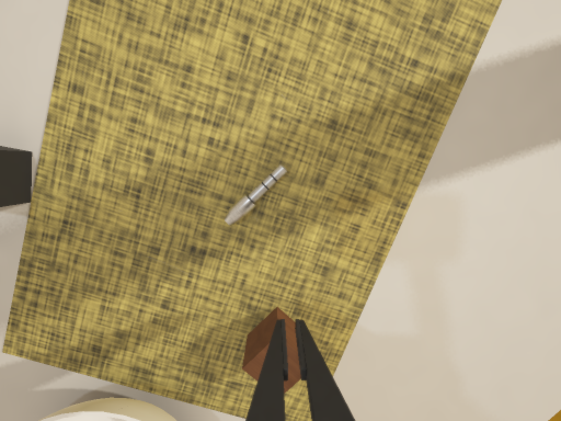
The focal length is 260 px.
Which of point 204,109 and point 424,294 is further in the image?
point 424,294

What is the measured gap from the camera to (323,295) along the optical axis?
0.608 ft

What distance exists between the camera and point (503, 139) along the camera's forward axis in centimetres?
16.9

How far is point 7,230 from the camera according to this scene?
17.3 cm

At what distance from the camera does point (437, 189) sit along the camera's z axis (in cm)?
17.4

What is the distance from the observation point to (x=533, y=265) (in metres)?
0.186

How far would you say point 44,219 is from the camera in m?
0.171

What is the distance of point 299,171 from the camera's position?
0.169 m

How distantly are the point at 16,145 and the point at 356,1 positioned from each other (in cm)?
22.9

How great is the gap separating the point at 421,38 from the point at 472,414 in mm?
286

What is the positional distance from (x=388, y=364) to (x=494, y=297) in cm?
9.4

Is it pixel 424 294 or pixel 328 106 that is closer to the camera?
pixel 328 106

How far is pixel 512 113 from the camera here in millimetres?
167

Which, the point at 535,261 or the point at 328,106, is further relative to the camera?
the point at 535,261

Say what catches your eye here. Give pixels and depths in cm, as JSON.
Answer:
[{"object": "cube", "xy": [261, 343], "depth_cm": 16.3}, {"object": "plug", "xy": [252, 196], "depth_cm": 16.2}]

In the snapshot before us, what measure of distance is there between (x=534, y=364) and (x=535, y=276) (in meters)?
0.075

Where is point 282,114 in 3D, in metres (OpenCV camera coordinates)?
(0.001, -0.061, 0.162)

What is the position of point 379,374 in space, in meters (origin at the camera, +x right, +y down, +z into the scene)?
(0.078, 0.128, 0.200)
